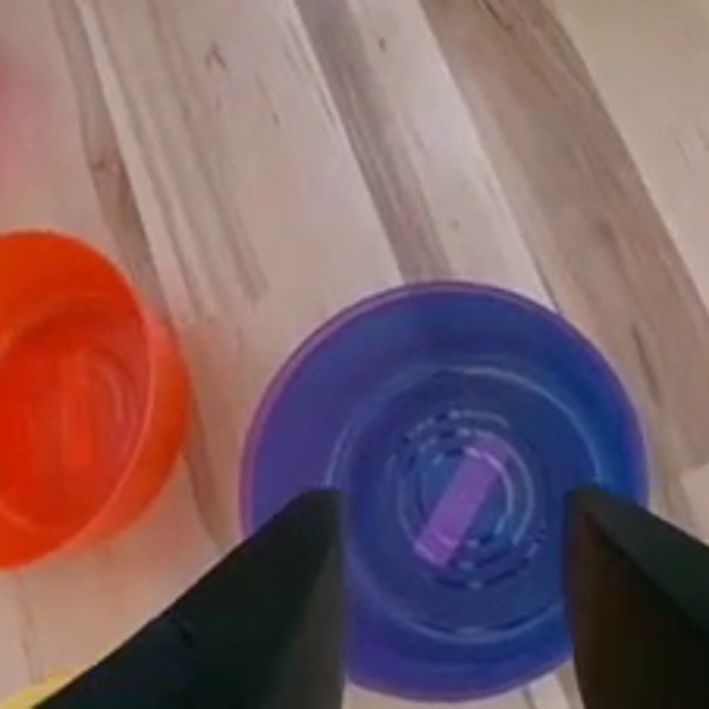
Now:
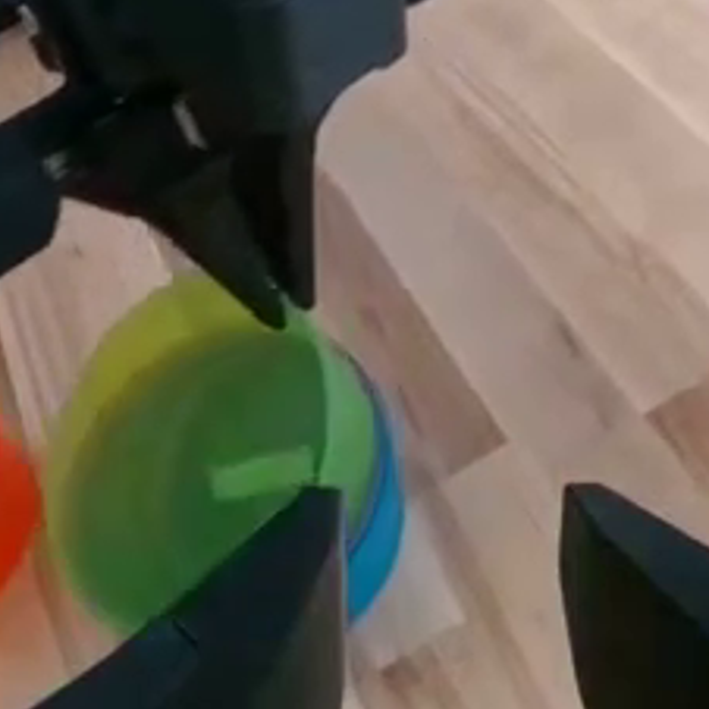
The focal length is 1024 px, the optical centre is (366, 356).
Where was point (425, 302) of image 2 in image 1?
[676, 225]
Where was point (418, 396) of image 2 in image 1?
[661, 356]
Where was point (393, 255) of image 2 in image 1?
[637, 147]
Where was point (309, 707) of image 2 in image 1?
on the gripper
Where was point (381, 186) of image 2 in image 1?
[624, 36]
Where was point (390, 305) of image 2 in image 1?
[630, 220]
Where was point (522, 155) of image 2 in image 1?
out of view
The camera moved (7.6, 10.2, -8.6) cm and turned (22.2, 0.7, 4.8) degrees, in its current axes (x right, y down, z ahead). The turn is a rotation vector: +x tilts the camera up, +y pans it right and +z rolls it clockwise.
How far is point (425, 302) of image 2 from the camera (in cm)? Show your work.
In image 1: (676, 225)
Lens distortion: small
With the camera's turn undone = (676, 225) rotated by (-22.2, -0.7, -4.8) degrees = (674, 602)
Parallax in y = 602 − 302 = 300 px
Pixels from centre = 602 − 356 = 246 px
Depth = (focal length × move down − pixels from centre × move ahead) / parallax = (1024 × 10.2 − 246 × (-8.6)) / 300 = (10444.8 − (-2115.6)) / 300 = 12560.4 / 300 = 41.9 cm
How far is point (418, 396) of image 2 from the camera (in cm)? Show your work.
In image 1: (661, 356)
Lens distortion: small
With the camera's turn undone = (661, 356) rotated by (-22.2, -0.7, -4.8) degrees = (685, 745)
Parallax in y = 745 − 396 = 349 px
Pixels from centre = 745 − 356 = 389 px
Depth = (focal length × move down − pixels from centre × move ahead) / parallax = (1024 × 10.2 − 389 × (-8.6)) / 349 = (10444.8 − (-3345.4)) / 349 = 13790.2 / 349 = 39.5 cm
